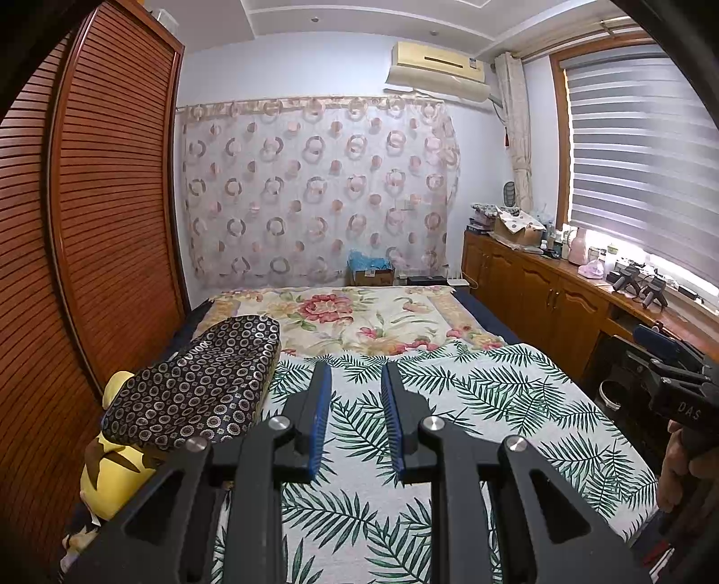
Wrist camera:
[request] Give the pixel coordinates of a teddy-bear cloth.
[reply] This image doesn't seem to have a teddy-bear cloth in it.
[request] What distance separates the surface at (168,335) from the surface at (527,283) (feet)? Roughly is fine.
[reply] ~7 feet.
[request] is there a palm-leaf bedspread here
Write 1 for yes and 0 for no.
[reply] 1
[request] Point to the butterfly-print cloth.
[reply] No butterfly-print cloth in view, so I can't say.
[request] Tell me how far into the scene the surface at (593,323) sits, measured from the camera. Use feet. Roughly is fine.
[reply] ~3 feet.
